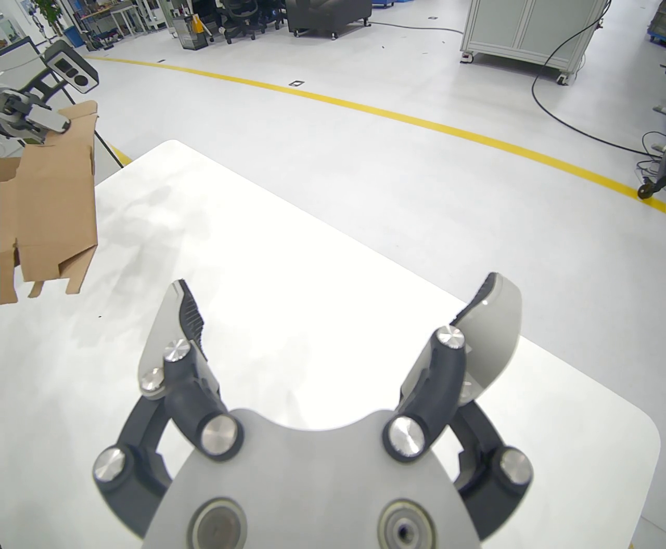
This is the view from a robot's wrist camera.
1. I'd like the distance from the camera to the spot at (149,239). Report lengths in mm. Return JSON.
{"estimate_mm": 434}
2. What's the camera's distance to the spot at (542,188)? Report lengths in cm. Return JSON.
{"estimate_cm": 126.0}
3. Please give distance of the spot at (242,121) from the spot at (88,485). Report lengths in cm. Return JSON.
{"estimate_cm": 207.4}
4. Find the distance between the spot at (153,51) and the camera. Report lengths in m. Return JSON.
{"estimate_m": 2.289}
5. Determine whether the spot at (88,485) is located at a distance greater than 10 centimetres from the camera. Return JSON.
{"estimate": true}
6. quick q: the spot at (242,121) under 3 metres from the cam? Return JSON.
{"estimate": true}
